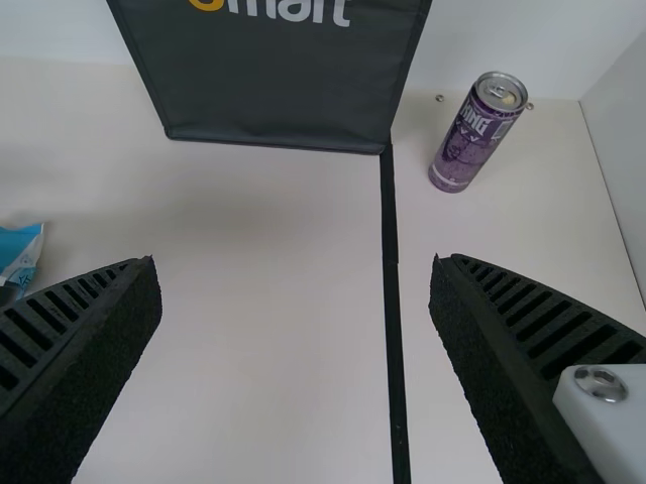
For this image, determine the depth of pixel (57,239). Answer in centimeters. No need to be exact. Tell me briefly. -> Maybe 46 centimeters.
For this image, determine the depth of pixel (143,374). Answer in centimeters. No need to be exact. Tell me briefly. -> Maybe 40 centimeters.
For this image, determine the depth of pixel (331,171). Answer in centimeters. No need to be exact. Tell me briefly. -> Maybe 52 centimeters.
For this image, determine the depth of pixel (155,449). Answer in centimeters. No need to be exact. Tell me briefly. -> Maybe 37 centimeters.
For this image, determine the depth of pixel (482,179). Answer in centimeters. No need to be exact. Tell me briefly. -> Maybe 54 centimeters.
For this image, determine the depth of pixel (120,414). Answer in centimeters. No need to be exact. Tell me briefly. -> Maybe 38 centimeters.
